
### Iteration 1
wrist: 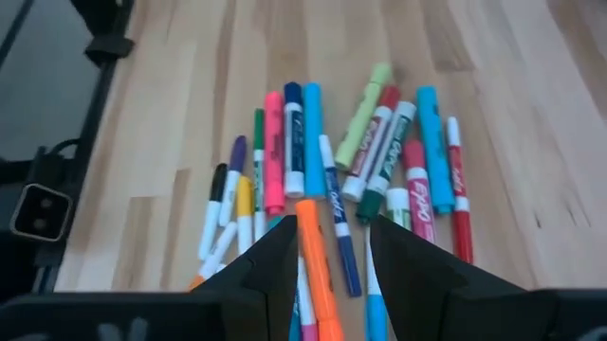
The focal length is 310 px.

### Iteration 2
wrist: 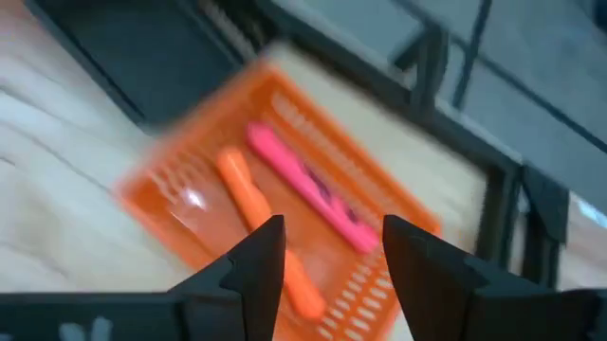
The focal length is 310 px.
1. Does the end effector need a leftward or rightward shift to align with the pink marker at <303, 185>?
Left.
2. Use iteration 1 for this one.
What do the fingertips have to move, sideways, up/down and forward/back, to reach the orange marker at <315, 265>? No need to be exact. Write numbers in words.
Left by zero centimetres, then down by ten centimetres, then forward by ten centimetres.
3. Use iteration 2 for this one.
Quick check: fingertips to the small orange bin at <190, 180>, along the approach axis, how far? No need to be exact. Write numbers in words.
Eight centimetres.
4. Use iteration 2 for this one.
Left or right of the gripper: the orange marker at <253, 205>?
Left.
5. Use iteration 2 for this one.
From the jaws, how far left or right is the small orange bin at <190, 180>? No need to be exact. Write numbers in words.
Left by eight centimetres.
